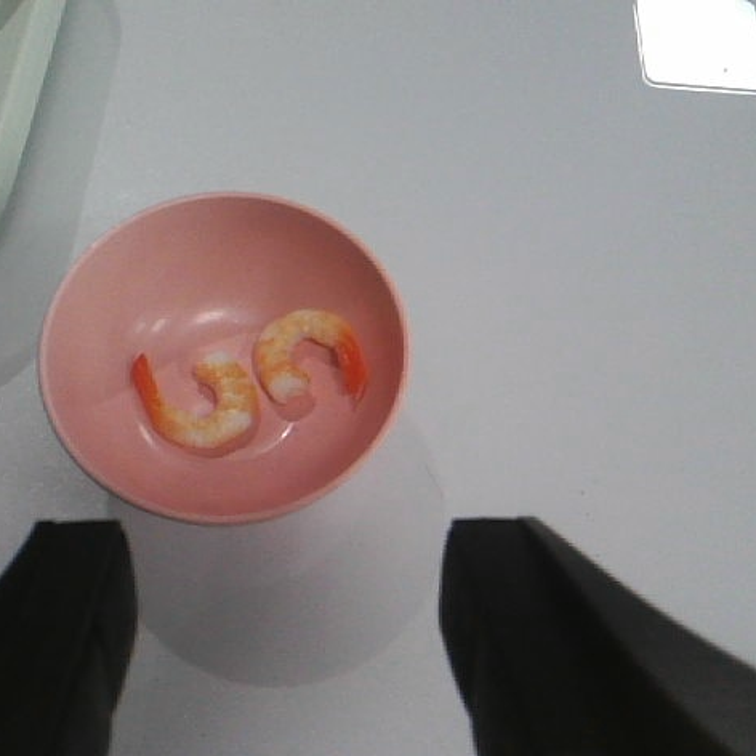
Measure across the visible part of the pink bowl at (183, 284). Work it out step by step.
Actual size: about 13.1 cm
Opposite edges: (40, 358), (406, 358)
Size in pixels = 406 - 40 = 366 px
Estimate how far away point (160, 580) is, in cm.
30.6
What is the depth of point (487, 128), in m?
0.402
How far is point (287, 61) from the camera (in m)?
0.422
